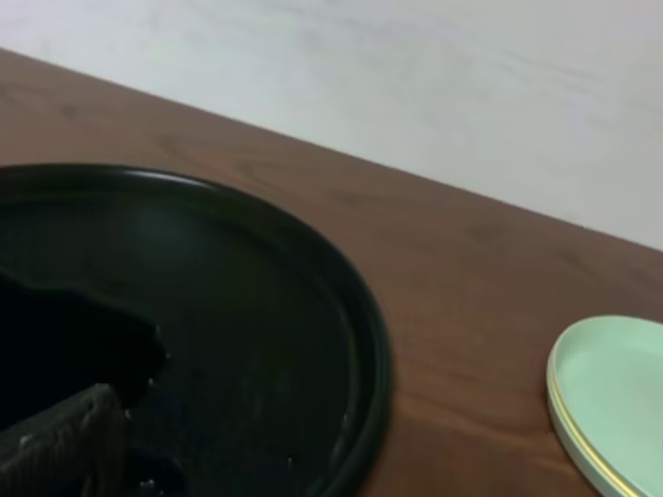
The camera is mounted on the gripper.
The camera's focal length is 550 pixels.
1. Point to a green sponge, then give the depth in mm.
not in frame
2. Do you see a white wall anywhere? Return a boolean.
true
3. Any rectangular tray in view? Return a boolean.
false
